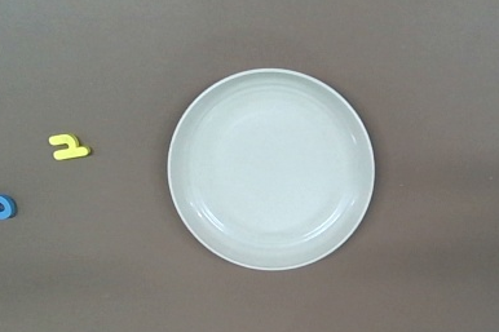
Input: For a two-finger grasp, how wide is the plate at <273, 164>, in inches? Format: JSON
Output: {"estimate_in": 7.8}
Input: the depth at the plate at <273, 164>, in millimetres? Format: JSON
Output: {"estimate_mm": 498}
